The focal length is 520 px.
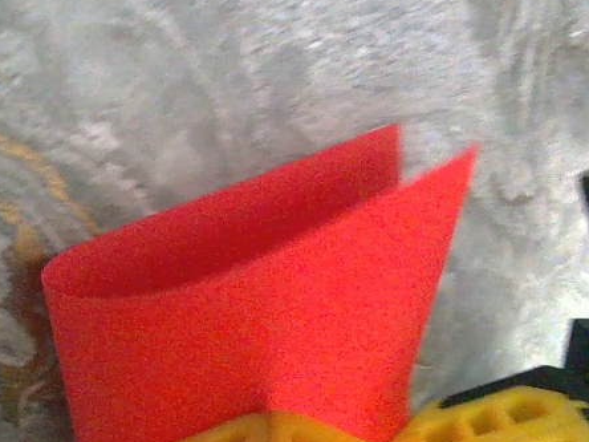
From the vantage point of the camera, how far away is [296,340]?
9.8 cm

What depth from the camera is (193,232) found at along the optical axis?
8.8cm

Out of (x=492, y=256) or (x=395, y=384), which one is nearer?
(x=395, y=384)

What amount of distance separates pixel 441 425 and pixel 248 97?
4.47 inches

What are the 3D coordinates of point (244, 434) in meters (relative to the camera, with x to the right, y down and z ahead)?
(-0.008, 0.033, 0.079)

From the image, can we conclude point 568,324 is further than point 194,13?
Yes

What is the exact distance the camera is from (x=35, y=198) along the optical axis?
0.224 ft

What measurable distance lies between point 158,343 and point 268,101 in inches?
1.89

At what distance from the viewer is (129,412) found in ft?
0.25

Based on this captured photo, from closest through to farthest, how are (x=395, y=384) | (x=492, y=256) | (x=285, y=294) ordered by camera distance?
(x=285, y=294), (x=395, y=384), (x=492, y=256)

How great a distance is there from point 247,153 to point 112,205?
1.11 inches

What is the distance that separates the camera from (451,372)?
0.585 feet

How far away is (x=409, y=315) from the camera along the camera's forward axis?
131mm

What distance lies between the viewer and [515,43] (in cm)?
17.1

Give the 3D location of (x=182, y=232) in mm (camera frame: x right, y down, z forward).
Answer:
(-19, 2, 86)

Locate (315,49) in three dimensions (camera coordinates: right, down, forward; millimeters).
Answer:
(4, -33, 104)

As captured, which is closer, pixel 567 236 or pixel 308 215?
pixel 308 215

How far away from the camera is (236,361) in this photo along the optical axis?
3.35 inches

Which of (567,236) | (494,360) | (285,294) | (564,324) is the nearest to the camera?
(285,294)

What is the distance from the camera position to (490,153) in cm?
17.1

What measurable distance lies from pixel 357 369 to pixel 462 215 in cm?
6.8

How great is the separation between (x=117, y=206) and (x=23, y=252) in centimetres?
1.5
